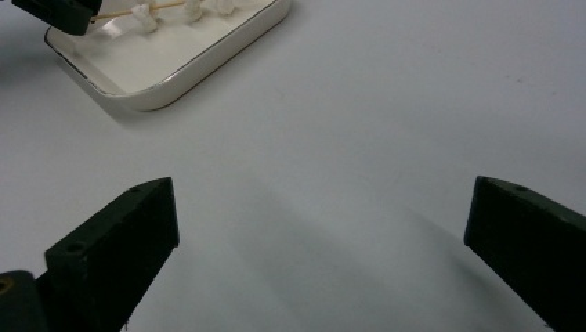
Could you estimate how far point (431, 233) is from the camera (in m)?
0.110

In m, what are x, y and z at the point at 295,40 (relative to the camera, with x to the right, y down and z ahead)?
(0.002, -0.080, 0.193)

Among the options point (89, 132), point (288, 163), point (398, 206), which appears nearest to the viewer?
point (398, 206)

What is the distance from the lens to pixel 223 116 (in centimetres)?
16.4

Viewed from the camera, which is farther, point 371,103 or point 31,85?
point 31,85

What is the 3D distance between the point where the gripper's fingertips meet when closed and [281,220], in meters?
0.023

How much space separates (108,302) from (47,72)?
0.241m

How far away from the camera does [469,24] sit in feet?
0.571

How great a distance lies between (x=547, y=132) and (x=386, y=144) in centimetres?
6.6

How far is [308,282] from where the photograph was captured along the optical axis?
0.107 m

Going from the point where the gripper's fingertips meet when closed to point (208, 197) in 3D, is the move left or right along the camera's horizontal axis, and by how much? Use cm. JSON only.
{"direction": "left", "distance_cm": 4.7}

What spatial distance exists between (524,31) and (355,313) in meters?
0.174

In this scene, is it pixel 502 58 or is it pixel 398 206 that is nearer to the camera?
pixel 398 206

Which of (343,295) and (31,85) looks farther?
(31,85)

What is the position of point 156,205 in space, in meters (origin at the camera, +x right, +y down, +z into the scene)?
(-0.036, 0.011, 0.080)

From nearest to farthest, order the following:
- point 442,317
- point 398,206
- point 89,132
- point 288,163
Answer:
point 442,317
point 398,206
point 288,163
point 89,132

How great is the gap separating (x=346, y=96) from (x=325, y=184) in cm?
5.5

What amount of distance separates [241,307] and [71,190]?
0.367 feet

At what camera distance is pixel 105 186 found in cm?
15.0

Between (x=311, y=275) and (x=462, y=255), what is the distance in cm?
5.3

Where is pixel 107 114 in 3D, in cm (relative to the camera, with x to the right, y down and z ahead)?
(-11.4, -3.2, 18.3)

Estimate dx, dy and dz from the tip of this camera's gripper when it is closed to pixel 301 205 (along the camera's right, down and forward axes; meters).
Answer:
(-0.005, 0.010, 0.013)

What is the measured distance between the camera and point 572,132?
0.124m

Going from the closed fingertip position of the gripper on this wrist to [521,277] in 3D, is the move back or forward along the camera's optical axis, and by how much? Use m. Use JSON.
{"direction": "back", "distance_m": 0.041}

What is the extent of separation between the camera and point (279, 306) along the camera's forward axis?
104 mm

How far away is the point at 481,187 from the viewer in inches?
3.20

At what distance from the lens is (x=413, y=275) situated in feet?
0.336
